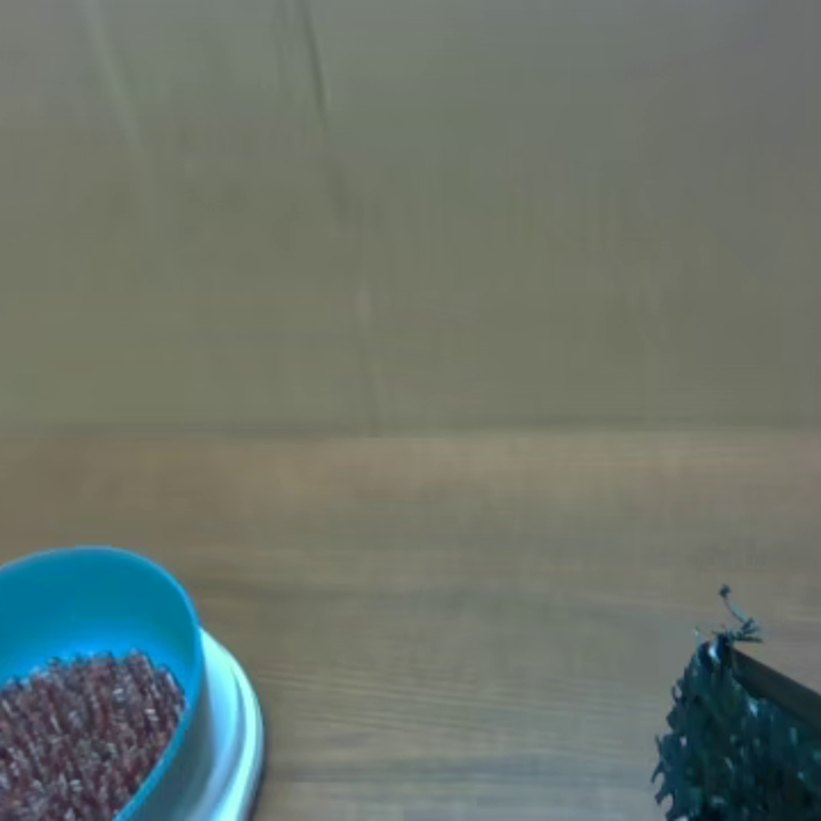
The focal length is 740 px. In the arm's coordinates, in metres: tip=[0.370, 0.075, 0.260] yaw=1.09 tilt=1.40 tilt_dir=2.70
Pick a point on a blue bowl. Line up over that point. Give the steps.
Blue bowl: pixel (69, 603)
Spot straight below the gripper: below the picture
Gap right in the picture: about -0.173 m
Gap up in the picture: about 0.198 m
Picture right, in the arm's axes = (cos(yaw), sin(yaw)) = (cos(1.09), sin(1.09)) = (0.462, 0.887)
Picture up, in the arm's axes = (-sin(yaw), cos(yaw)) = (-0.887, 0.462)
Move = gap right * picture right + gap up * picture up = -0.173 * (0.462, 0.887) + 0.198 * (-0.887, 0.462) = (-0.256, -0.062) m
New position = tip + move = (0.370, 0.075) + (-0.256, -0.062) = (0.114, 0.013) m
Distance to move = sqrt((-0.256)^2 + (-0.062)^2) = 0.263 m
Already lined up (within 0.02 m)? 0.263 >= 0.02, so no
